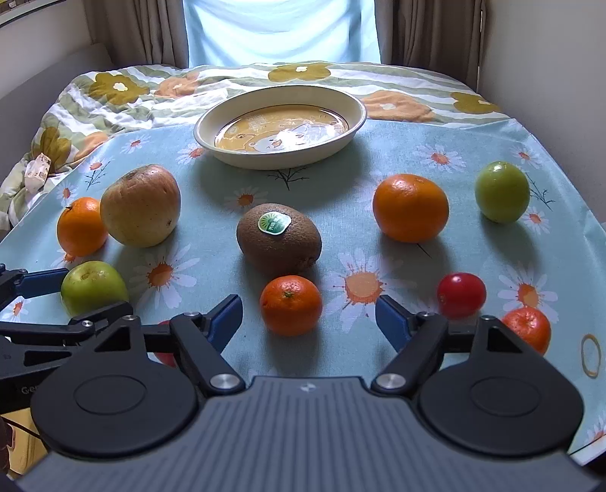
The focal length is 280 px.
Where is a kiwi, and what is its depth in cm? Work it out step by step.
Location: (291, 251)
Opposite edges: (244, 256), (312, 222)
Span in pixels = √((312 - 244)² + (256 - 222)²) = 76 px
True span ≈ 5.1 cm
Depth = focal length · true span / span in pixels = 280 · 5.1 / 76 = 18.8 cm
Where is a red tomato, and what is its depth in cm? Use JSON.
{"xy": [461, 293], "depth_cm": 15.3}
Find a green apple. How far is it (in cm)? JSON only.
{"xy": [502, 187], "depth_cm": 19.1}
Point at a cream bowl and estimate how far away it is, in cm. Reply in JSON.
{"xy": [348, 106], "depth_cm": 33.0}
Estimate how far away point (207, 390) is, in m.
0.055
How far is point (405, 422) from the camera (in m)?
0.043
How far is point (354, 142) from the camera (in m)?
0.313
